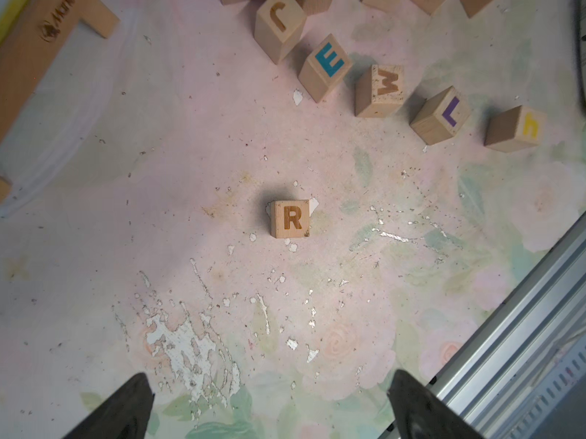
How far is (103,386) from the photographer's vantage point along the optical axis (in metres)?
0.20

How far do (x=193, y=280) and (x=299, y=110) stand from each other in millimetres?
177

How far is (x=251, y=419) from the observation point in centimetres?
23.5

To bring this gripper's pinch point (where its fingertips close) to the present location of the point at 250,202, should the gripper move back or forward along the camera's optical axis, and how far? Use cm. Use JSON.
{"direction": "forward", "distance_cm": 13.6}

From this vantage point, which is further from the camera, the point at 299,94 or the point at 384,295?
the point at 384,295

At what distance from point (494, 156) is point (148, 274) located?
364mm

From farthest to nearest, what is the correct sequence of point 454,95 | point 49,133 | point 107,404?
point 454,95
point 49,133
point 107,404

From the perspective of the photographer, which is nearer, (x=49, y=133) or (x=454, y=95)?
(x=49, y=133)

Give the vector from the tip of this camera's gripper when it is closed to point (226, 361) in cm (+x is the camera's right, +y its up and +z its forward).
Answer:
(-5.6, -7.4, 13.6)

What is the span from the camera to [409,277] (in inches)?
10.54

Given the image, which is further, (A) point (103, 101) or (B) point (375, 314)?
(B) point (375, 314)

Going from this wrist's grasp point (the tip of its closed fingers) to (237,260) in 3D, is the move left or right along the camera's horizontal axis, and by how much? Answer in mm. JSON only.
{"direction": "left", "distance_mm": 44}

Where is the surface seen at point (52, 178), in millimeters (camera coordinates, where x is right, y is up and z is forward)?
(-201, 33, 189)

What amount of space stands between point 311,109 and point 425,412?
0.729 feet

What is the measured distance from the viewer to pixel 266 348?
23.6 centimetres

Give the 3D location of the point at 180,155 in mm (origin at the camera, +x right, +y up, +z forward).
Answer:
(-100, 52, 212)

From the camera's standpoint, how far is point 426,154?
26.6 cm

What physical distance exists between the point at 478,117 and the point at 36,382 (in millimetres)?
485

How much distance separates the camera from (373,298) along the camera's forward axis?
25.9 cm

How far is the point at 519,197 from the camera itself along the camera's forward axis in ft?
0.96

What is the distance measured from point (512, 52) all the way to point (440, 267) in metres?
0.21

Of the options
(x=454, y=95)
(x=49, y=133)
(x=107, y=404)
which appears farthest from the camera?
(x=454, y=95)

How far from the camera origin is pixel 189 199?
0.706 feet

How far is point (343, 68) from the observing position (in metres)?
0.21

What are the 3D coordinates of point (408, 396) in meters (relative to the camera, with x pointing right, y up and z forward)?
(0.037, -0.054, 0.080)

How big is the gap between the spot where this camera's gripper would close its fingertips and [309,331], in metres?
0.16

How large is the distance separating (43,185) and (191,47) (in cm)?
16.5
